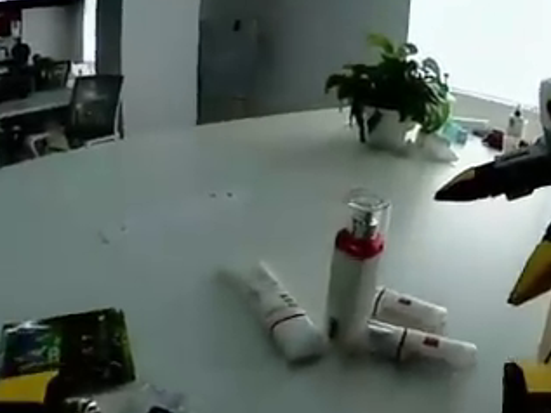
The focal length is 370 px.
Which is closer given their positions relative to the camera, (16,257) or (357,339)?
(357,339)

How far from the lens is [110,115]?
2.020 meters

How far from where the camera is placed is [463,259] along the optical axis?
52.3cm

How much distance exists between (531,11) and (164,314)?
261.8 cm

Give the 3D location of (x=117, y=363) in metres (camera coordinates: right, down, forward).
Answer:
(-0.158, 0.156, 0.316)

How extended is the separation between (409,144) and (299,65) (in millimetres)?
2251

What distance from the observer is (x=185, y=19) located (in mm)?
2824

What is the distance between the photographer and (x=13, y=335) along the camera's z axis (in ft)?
1.052

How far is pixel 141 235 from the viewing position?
0.558 meters

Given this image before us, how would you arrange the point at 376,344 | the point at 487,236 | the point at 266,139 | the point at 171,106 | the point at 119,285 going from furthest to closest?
the point at 171,106 > the point at 266,139 > the point at 487,236 > the point at 119,285 > the point at 376,344

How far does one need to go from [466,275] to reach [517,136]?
1.183m

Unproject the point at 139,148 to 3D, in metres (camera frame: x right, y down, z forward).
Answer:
(-0.398, -0.169, 1.013)

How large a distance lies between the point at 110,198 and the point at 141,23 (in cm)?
252.6

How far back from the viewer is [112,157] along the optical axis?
935 millimetres

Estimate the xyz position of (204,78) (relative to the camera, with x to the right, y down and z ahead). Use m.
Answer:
(-0.808, -1.432, 3.895)

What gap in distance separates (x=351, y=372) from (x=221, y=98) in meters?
3.770

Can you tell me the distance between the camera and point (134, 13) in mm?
2501

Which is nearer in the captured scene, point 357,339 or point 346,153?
point 357,339

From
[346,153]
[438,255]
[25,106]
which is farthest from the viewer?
[25,106]

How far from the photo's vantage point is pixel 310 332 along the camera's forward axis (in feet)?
1.148

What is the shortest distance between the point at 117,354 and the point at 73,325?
0.245ft

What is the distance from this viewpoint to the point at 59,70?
10.511 ft

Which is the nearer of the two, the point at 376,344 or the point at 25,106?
the point at 376,344
